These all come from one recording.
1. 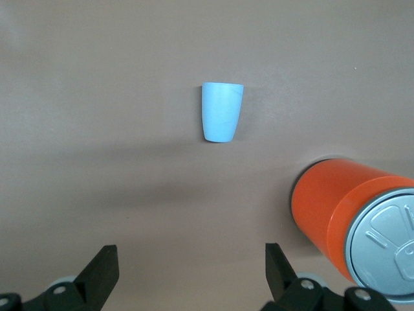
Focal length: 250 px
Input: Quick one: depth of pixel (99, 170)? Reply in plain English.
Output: 52.4 centimetres.
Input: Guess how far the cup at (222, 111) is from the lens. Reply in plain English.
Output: It's about 44.5 centimetres away.
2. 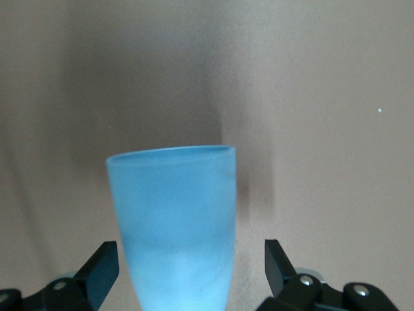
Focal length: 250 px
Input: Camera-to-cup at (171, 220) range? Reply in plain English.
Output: Looks like 12.8 centimetres.
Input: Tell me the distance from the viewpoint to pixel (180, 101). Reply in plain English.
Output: Roughly 18.8 centimetres from the viewpoint.
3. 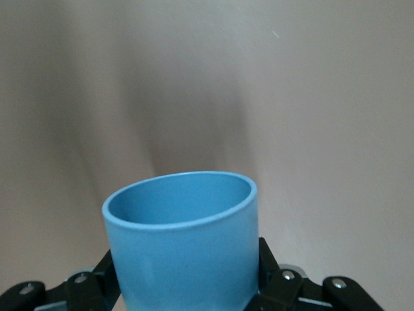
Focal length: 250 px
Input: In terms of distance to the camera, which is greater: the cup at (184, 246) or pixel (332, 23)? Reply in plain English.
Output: That would be pixel (332, 23).
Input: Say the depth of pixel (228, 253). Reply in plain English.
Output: About 10.3 centimetres from the camera.
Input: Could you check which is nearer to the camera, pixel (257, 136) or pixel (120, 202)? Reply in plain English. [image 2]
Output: Pixel (120, 202) is nearer.
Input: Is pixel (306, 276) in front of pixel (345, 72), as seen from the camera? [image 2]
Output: yes
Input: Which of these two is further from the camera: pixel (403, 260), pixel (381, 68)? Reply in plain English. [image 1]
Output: Pixel (381, 68), it's more distant.
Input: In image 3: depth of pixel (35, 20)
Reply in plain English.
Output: Approximately 29.2 centimetres.
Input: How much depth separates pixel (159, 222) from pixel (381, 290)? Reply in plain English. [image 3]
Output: 9.0 centimetres.
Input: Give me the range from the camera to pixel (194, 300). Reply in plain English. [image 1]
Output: 57.2 centimetres.
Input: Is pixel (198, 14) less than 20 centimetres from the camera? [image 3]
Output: no
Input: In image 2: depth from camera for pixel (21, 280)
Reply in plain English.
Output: About 19.0 centimetres.
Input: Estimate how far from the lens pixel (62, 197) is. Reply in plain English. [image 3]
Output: Roughly 29.2 centimetres from the viewpoint.
